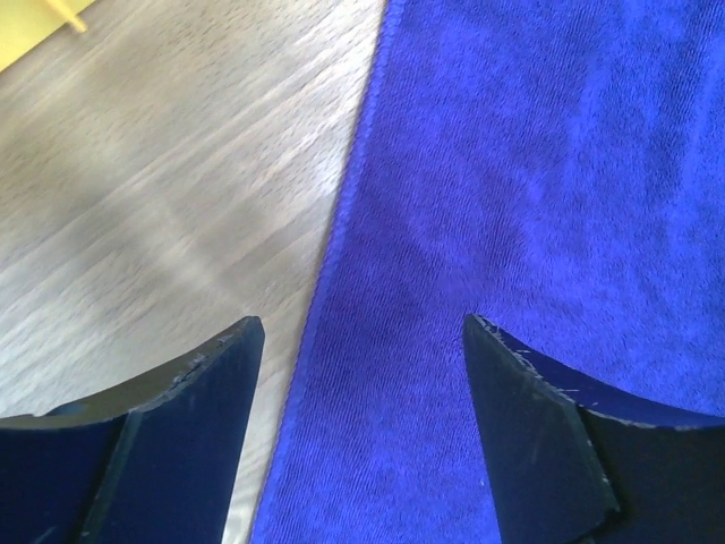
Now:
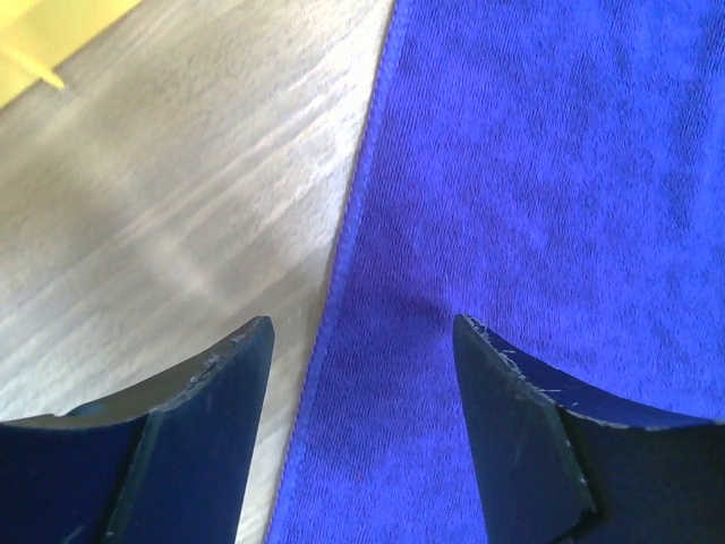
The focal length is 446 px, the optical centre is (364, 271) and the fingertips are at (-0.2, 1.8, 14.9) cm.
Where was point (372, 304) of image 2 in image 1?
[371, 249]
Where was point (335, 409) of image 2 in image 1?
[334, 351]
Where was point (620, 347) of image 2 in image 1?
[607, 300]
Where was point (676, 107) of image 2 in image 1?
[668, 67]
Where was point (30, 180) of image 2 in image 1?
[52, 123]
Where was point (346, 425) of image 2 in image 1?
[343, 367]
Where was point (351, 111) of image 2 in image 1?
[356, 65]
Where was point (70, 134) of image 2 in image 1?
[91, 79]
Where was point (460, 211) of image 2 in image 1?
[457, 163]
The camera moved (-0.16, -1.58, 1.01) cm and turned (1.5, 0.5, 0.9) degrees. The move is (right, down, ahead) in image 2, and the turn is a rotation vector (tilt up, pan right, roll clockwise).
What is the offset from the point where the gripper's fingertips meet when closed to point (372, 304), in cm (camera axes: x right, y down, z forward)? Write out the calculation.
In image 1: (371, 249)
Lens distortion: small
With the camera's turn undone = (371, 249) rotated by (-1.5, -0.5, -0.9) degrees = (367, 261)
Disparity in y = 261 - 304 = -43 px
Pixels from centre = 261 - 271 = -10 px
Depth = (focal length × move down - pixels from centre × move ahead) / disparity = (446 × (-1.58) - (-10) × 1.01) / (-43) = (-704.68 - (-10.1)) / (-43) = -694.58 / (-43) = 16.2 cm
Right of the camera = (x - centre x) × depth / focal length = (372 - 364) × 16.2 / 446 = 0.3 cm
Down from the camera = (y - centre y) × depth / focal length = (304 - 271) × 16.2 / 446 = 1.2 cm
Offset = (right, down, depth) - fingertips = (0.3, 1.2, 16.2) - (-0.2, 1.8, 14.9) = (0.5, -0.6, 1.3) cm
Between the fingers? maybe
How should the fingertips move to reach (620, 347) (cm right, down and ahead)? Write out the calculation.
In image 1: (607, 300)
Lens distortion: small
With the camera's turn undone = (607, 300) rotated by (-1.5, -0.5, -0.9) degrees = (603, 308)
Disparity in y = 308 - 347 = -39 px
Pixels from centre = 308 - 271 = 37 px
Depth = (focal length × move down - pixels from centre × move ahead) / disparity = (446 × (-1.58) - 37 × 1.01) / (-39) = (-704.68 - 37.37) / (-39) = -742.05 / (-39) = 19.0 cm
Right of the camera = (x - centre x) × depth / focal length = (620 - 364) × 19.0 / 446 = 10.9 cm
Down from the camera = (y - centre y) × depth / focal length = (347 - 271) × 19.0 / 446 = 3.2 cm
Offset = (right, down, depth) - fingertips = (10.9, 3.2, 19.0) - (-0.2, 1.8, 14.9) = (11.1, 1.4, 4.1) cm
Between the fingers? no
